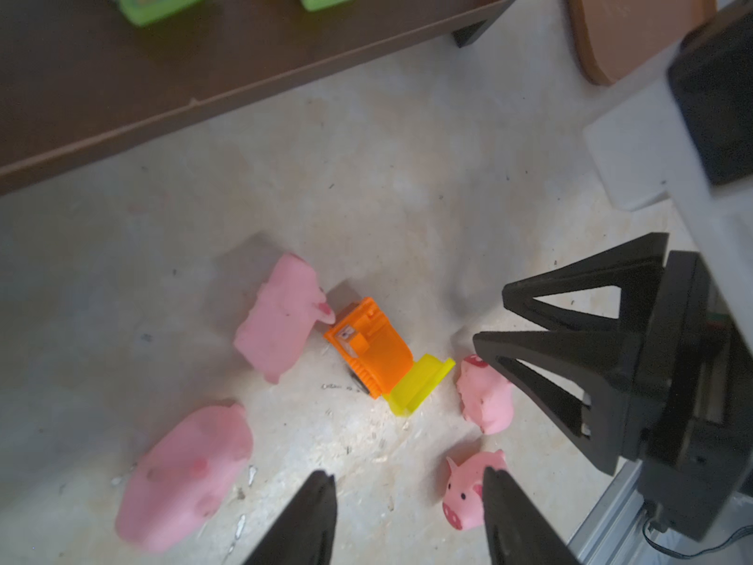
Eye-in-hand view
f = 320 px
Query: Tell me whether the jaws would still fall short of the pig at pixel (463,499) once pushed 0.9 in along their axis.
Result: yes
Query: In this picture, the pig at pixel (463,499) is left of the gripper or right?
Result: right
